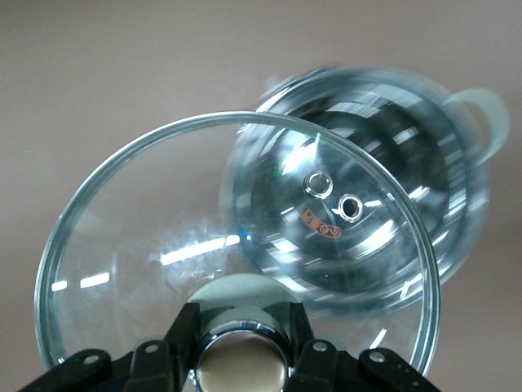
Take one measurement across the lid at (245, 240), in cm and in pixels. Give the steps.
Actual size: about 23.1 cm
Edge pixels: (49, 237), (429, 243)
Apparent size = sqrt((429 - 49)^2 + (243 - 237)^2) = 380 px
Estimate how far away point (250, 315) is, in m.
0.134
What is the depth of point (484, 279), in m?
0.440
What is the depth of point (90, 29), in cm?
38.8
